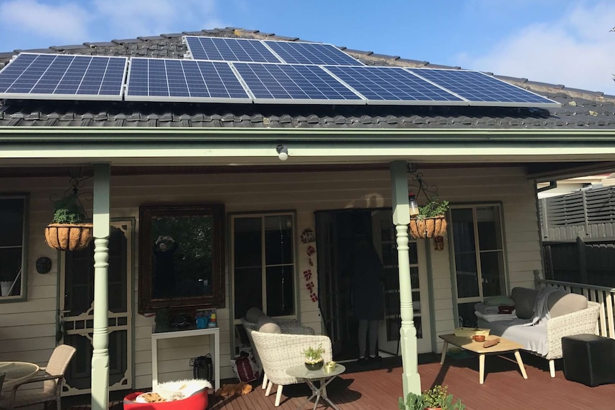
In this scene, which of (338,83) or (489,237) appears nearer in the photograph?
(338,83)

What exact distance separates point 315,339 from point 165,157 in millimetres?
2395

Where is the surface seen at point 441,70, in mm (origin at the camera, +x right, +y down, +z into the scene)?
(2010, -2026, 6680)

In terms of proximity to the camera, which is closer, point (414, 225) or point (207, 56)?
point (414, 225)

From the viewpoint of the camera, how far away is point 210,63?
5.60 meters

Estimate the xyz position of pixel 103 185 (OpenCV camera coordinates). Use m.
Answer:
(-1.69, -0.16, 3.67)

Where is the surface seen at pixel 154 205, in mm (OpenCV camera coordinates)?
(-1916, 9, 5566)

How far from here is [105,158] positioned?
3498 mm

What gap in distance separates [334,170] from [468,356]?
10.3 ft

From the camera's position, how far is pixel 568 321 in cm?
517

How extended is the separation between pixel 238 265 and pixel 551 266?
6.55 m

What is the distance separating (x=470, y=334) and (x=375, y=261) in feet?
4.83

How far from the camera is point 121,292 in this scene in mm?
5516

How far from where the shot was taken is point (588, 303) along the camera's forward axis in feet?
18.2

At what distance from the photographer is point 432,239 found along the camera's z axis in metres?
6.51

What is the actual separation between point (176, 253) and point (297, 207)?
1.69 meters

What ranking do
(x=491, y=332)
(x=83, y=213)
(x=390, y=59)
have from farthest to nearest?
(x=390, y=59) → (x=491, y=332) → (x=83, y=213)

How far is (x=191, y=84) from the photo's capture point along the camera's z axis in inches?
177

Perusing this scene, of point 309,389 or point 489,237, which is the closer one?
point 309,389

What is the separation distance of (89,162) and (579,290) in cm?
653

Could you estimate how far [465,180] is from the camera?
22.1 ft

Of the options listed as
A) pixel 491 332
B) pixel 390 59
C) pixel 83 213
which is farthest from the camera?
pixel 390 59

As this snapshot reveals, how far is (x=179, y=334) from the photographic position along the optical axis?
5020mm
